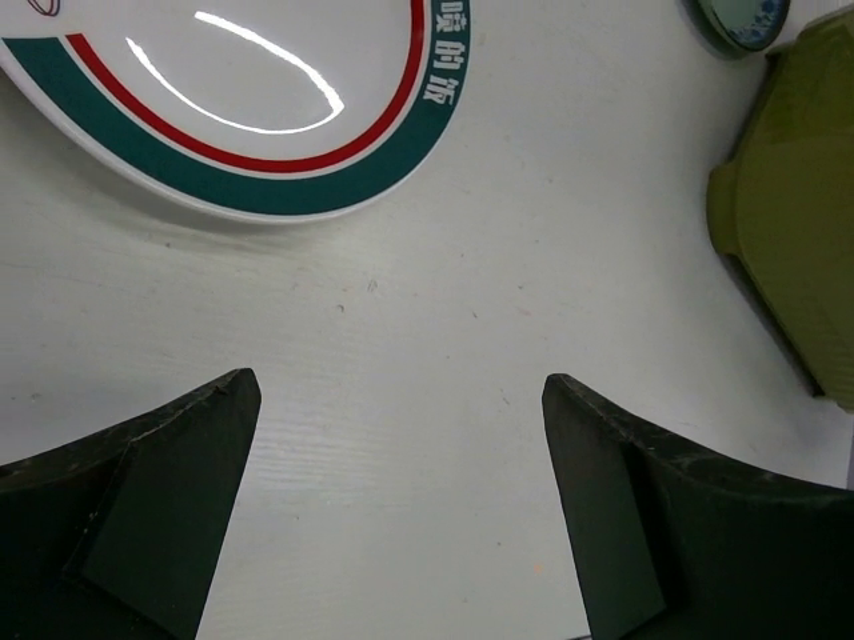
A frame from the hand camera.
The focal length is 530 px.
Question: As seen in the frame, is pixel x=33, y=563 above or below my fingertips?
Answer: Below.

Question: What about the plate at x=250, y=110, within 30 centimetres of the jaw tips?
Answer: Yes.

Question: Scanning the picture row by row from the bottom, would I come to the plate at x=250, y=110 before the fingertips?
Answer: No.

